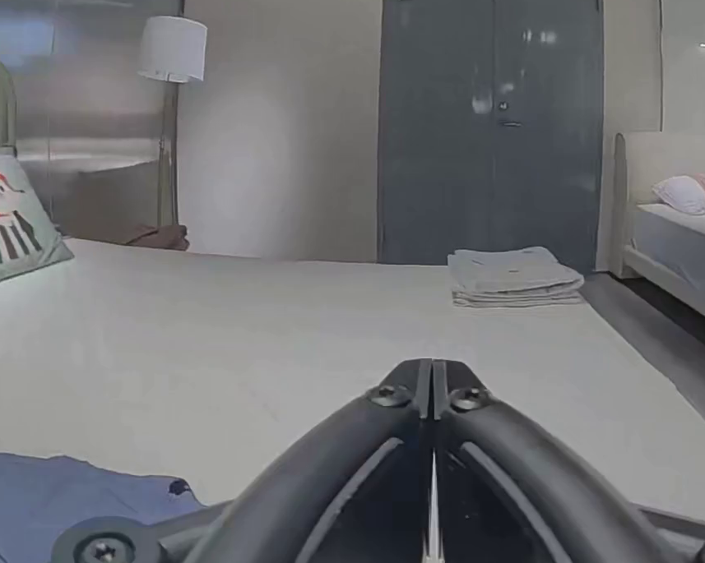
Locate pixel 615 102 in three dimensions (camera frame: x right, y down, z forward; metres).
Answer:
(1.672, -1.095, 2.484)

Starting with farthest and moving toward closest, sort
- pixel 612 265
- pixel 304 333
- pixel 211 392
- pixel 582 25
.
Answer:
pixel 612 265
pixel 582 25
pixel 304 333
pixel 211 392

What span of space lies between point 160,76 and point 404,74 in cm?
144.3

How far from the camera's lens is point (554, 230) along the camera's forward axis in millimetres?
2803

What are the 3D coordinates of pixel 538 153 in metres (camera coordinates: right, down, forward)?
(1.155, -0.777, 2.668)

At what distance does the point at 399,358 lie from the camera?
0.799m

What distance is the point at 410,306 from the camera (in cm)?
104.5

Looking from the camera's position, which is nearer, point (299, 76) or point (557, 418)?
point (557, 418)

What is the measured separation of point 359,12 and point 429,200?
127.4 centimetres

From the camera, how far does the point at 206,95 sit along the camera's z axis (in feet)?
9.299

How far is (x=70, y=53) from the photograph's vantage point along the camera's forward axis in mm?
1805

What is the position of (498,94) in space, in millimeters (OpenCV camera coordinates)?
(888, -1137, 2593)

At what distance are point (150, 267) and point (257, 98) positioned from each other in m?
1.873

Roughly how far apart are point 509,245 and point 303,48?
5.988 ft

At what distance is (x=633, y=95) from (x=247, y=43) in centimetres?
257.1

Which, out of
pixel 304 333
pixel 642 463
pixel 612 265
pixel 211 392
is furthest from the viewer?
pixel 612 265

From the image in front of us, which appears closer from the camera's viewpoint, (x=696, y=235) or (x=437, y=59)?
(x=696, y=235)

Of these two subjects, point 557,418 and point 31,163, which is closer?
point 557,418

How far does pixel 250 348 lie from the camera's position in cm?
84.3

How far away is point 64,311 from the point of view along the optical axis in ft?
3.047

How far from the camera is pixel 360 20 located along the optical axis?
257.1cm

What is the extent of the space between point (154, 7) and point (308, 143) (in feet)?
4.319

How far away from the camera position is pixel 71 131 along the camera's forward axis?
6.353 feet
